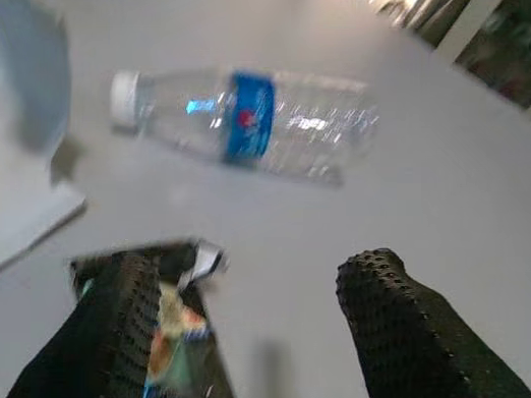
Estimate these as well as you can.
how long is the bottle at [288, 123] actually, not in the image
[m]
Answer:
0.160
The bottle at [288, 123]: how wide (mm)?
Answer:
53
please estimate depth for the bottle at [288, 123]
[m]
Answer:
0.244
